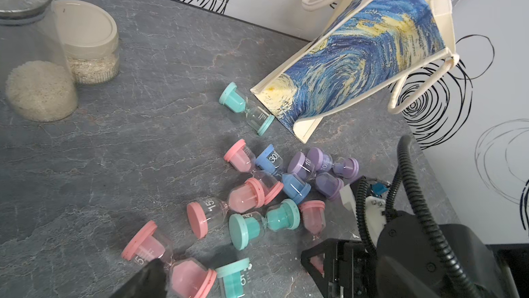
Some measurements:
Operator: lateral offset of the canvas bag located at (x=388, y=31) from the end effector's fingertips. Use inches.
Robot: right 7.0
Operator: Going 17 in along the direction the fingers point: short of the canvas bag still? (Y/N)
Robot: N
Operator: Find the gripper-frame vertical offset from the pointing axis to the canvas bag. Use inches.
Robot: up 2.6
